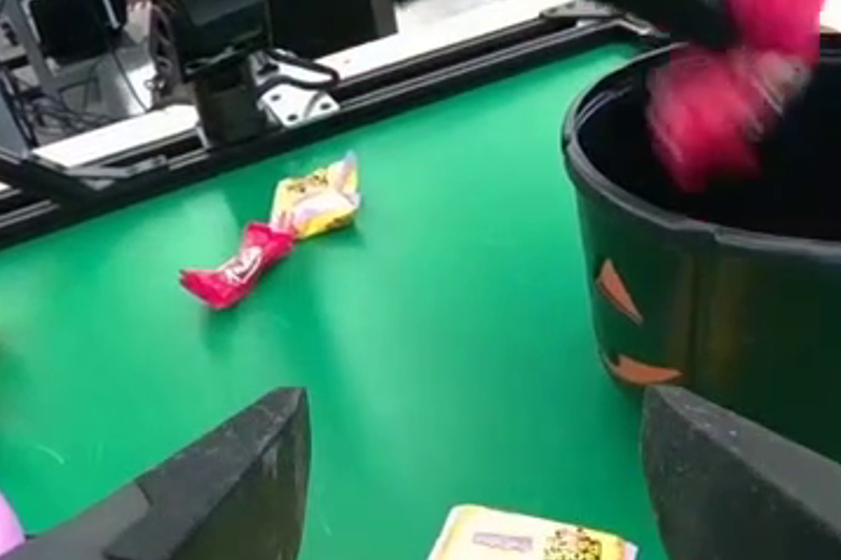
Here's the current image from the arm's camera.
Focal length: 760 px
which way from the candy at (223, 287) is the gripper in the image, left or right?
right
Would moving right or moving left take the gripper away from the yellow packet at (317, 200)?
right
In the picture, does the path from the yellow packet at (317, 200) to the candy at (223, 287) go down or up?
down
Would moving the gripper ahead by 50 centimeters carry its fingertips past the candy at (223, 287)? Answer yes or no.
yes
